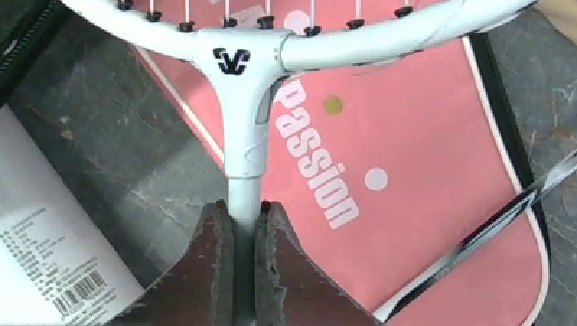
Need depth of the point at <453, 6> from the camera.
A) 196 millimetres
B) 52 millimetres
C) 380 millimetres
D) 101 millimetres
D) 101 millimetres
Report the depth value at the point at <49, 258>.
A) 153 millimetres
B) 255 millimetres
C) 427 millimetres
B) 255 millimetres
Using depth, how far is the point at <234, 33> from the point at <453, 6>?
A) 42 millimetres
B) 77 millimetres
A) 42 millimetres
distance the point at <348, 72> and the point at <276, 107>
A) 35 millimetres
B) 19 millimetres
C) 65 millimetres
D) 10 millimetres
A) 35 millimetres
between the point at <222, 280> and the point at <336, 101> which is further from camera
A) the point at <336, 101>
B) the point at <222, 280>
A) the point at <336, 101>
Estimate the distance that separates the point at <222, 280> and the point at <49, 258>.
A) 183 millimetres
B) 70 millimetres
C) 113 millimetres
A) 183 millimetres
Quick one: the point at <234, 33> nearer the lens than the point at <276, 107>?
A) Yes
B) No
A) Yes
